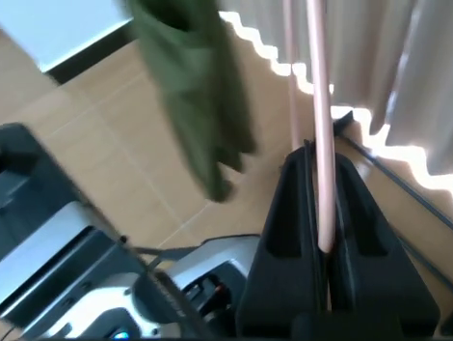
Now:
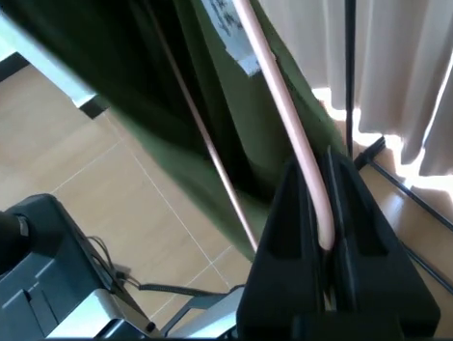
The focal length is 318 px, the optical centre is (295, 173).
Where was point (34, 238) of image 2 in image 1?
[7, 158]
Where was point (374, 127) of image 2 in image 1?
[344, 101]
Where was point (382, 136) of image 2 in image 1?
[351, 110]
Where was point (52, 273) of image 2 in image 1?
[27, 190]
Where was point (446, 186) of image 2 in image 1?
[407, 157]
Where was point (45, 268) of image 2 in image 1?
[20, 185]
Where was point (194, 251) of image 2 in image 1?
[165, 215]
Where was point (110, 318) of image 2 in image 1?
[83, 225]
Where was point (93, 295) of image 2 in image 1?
[67, 207]
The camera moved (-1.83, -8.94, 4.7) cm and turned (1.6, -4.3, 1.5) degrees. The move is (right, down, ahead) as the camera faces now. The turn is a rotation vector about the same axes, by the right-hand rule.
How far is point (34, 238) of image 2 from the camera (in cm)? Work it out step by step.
In image 1: (7, 158)
Lens distortion: too large to triangulate
Depth: about 44.7 cm
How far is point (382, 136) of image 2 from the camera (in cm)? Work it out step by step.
In image 1: (351, 110)
Lens distortion: small
With the camera's turn undone = (351, 110) rotated by (-1.6, 4.3, -1.5) degrees = (374, 116)
Shift in y = 116 - 136 = -20 px
Pixels from centre = 116 - 173 = -57 px
Depth = (focal length * move down - pixels from centre * move ahead) / shift = (318 * (-8.94) - (-57) * 4.7) / (-20) = (-2842.92 - (-267.9)) / (-20) = -2575.02 / (-20) = 128.8 cm
